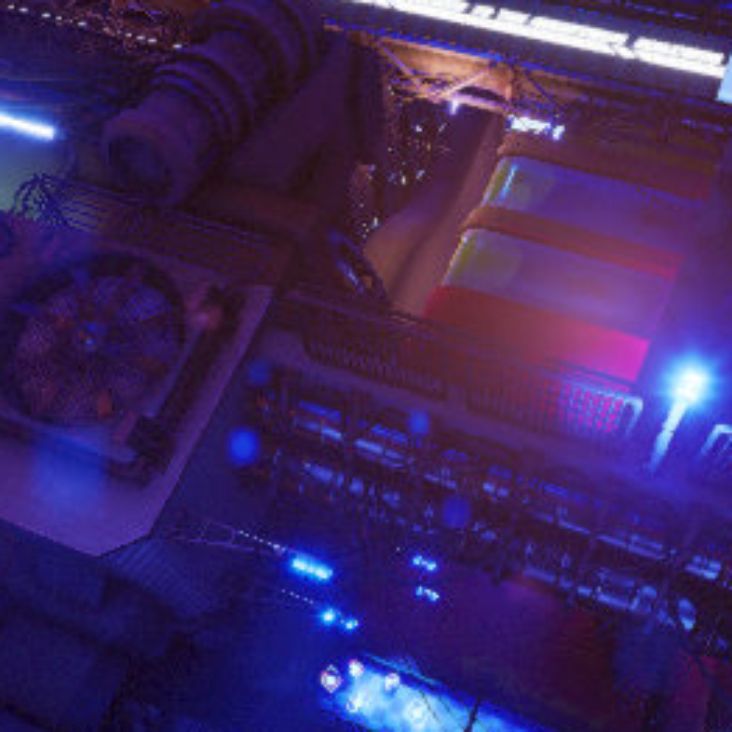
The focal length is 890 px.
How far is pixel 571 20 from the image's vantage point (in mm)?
46895

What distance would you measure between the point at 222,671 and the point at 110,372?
434 inches

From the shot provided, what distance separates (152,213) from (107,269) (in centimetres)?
817

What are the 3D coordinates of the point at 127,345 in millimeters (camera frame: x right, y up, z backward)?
(-4595, 351, -17073)

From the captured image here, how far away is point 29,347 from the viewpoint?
17.3m

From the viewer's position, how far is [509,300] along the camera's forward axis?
1637 inches

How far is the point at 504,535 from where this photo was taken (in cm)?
1782

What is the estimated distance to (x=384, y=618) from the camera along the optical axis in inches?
1382

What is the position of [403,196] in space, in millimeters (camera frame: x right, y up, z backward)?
(2503, 11436, -62888)

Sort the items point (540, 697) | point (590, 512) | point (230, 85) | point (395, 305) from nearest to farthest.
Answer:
1. point (590, 512)
2. point (230, 85)
3. point (540, 697)
4. point (395, 305)

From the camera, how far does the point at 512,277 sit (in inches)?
1672

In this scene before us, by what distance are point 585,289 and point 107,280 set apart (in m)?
28.4

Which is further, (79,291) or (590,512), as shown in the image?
(79,291)

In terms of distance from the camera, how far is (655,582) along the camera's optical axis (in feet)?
51.7

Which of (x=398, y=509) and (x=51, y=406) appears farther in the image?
(x=398, y=509)

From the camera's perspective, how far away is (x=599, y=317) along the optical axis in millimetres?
41077

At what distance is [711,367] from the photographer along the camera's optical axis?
22036 mm

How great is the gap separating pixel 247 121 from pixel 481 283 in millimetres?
19411

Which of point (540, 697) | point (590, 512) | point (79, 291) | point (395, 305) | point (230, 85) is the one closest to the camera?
point (590, 512)

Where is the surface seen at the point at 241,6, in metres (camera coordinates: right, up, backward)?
(-3.51, 9.90, -25.69)

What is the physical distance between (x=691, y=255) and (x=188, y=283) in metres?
11.1

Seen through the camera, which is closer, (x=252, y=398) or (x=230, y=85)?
(x=252, y=398)

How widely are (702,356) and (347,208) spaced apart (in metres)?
16.7
